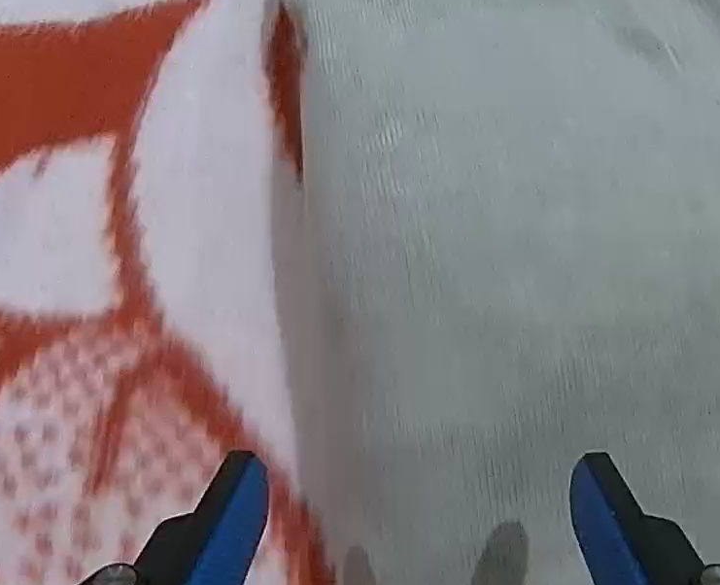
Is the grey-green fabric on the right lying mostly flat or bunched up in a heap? It is lying mostly flat.
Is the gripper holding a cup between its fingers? No, there is no cup between the gripper's fingers.
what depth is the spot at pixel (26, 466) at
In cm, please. 18.9 centimeters
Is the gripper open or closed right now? The gripper is open, with its two fingers apart.
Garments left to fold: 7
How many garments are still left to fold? There are 7 garments left to fold.
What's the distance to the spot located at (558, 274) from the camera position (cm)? 16.3 centimeters
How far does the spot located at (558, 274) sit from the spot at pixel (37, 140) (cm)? 24.3 centimeters
